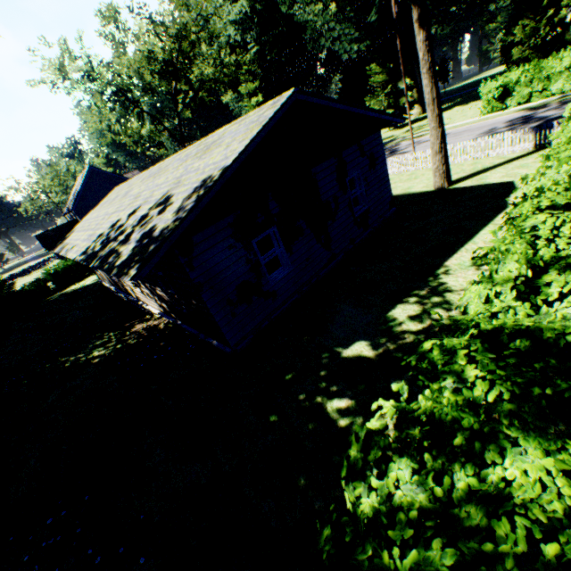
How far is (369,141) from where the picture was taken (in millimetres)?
11633

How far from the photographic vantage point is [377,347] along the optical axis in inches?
266

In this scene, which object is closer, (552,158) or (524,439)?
(524,439)

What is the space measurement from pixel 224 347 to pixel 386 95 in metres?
47.5

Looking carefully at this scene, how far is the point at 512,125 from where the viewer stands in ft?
73.7

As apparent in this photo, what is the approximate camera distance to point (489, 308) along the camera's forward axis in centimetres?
371

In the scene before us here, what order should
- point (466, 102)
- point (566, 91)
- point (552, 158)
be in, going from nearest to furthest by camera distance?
point (552, 158) < point (566, 91) < point (466, 102)

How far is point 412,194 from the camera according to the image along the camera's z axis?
17.3 metres

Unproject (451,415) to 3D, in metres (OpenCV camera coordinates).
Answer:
(1.59, 1.25, 2.74)

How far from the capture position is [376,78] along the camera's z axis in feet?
132

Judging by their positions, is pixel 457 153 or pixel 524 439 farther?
pixel 457 153

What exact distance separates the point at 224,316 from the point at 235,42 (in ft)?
223

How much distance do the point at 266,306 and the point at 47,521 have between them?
666 cm

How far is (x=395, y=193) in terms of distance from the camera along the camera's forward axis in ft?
61.1

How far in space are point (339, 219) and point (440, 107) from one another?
30.9ft

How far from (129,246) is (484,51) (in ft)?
357

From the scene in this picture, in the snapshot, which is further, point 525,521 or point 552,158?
point 552,158

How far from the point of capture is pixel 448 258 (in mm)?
8805

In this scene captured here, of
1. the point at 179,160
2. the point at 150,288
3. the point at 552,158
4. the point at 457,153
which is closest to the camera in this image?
the point at 552,158

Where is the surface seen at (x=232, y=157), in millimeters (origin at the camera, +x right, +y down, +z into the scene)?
(-1333, -3214, 7168)

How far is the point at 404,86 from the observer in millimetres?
20969

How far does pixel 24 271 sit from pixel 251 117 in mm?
67257

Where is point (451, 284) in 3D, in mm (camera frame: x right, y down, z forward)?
(4486, -36, 7738)
